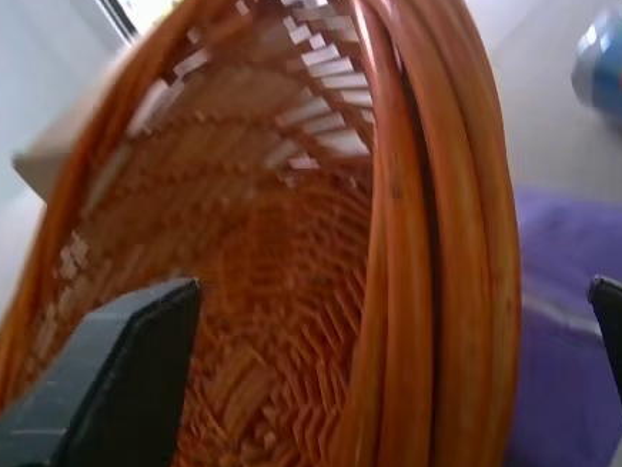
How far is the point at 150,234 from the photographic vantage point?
9.19 inches

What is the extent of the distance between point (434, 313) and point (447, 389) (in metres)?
0.011

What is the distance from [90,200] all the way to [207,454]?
10.8cm

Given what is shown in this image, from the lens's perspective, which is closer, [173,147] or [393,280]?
[393,280]

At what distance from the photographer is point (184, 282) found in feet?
0.317

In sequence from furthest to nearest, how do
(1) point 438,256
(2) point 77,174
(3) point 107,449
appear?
(2) point 77,174 > (1) point 438,256 > (3) point 107,449

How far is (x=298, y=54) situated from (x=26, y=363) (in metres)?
0.145

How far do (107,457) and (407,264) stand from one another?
4.8cm

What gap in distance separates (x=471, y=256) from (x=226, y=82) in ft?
0.521

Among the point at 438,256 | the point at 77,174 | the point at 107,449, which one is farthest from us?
the point at 77,174

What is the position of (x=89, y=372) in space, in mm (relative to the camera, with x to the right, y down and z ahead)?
(-26, 16, 66)

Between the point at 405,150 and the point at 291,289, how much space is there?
136 millimetres

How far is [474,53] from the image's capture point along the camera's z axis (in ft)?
0.346

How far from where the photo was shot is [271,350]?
21.5 centimetres

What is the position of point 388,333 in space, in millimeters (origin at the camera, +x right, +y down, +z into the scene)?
(11, 15, 82)

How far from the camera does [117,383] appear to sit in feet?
0.218

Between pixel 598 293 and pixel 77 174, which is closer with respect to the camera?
pixel 598 293

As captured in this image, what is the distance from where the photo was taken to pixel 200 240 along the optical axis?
23.7cm

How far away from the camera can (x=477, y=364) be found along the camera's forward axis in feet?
0.269

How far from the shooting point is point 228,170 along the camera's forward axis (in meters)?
0.234

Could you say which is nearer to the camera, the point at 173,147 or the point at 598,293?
the point at 598,293

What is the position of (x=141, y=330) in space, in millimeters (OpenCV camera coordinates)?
(-22, 13, 75)

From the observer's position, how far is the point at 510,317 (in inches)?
3.43
